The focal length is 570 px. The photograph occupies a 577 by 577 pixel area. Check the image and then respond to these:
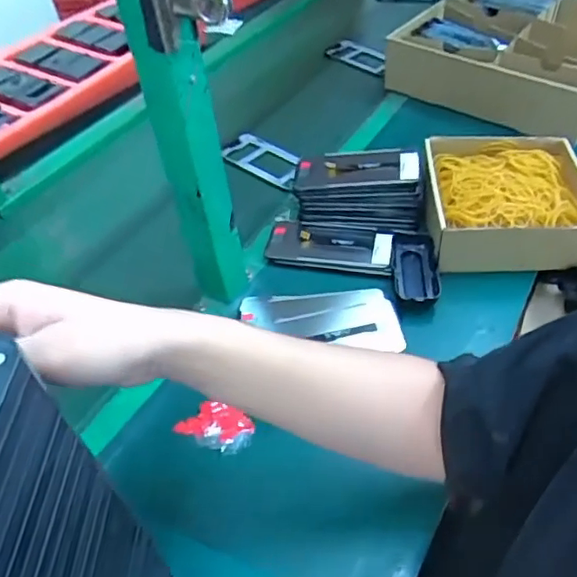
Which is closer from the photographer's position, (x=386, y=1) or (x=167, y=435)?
(x=167, y=435)

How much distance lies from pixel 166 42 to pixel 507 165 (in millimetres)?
458

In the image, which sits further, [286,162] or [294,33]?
[294,33]

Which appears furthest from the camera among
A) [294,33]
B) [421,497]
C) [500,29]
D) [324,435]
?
[294,33]

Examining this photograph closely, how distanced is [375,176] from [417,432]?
39.6 centimetres

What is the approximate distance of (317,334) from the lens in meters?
0.59

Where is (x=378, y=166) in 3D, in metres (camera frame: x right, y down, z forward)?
(0.117, -0.156, 0.737)

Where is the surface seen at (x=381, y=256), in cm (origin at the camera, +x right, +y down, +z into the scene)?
(11.7, -4.0, 70.9)

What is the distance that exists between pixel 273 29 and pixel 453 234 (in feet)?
2.83

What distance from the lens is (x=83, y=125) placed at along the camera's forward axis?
96.3 cm

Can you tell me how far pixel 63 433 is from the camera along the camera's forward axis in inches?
11.66

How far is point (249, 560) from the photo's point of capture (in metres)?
0.47

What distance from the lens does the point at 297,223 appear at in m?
0.78

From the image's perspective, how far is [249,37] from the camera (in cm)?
129.2

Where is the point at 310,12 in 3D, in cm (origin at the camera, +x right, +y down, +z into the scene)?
(5.8, -65.6, 141.7)

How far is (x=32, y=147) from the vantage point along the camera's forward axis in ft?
3.10

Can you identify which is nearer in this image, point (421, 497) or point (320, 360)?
point (320, 360)

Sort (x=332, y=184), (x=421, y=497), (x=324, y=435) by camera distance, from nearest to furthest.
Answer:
(x=324, y=435)
(x=421, y=497)
(x=332, y=184)

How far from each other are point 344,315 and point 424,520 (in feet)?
0.72

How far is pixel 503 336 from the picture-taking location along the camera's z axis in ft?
2.07

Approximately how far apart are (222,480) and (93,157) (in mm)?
581

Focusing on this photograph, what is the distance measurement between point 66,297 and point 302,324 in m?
0.28

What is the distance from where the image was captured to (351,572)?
1.496 feet
